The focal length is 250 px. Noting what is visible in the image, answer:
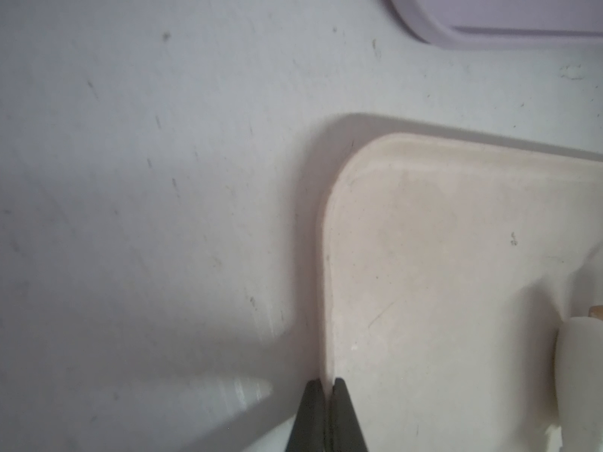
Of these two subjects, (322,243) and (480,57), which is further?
(480,57)

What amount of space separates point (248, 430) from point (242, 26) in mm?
126

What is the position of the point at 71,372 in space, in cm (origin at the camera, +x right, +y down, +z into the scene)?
(-6.2, 3.7, 6.6)

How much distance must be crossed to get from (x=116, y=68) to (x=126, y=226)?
3.7 cm

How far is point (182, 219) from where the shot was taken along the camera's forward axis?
0.240ft

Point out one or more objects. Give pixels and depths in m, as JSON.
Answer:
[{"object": "beige tray", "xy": [439, 243], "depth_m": 0.117}]

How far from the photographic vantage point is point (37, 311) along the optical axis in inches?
2.44

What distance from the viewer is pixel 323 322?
0.091 meters

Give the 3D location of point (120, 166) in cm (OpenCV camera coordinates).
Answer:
(-4.8, -1.5, 6.6)

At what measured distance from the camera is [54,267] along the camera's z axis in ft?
0.205

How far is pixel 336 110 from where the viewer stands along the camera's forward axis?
8.9 cm

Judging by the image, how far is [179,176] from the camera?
0.235 ft

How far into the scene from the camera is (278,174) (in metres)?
0.083

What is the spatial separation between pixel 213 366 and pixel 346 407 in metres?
0.044

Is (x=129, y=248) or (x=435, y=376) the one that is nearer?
(x=129, y=248)

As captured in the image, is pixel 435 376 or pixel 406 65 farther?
pixel 435 376

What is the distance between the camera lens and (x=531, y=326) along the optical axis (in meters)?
0.166
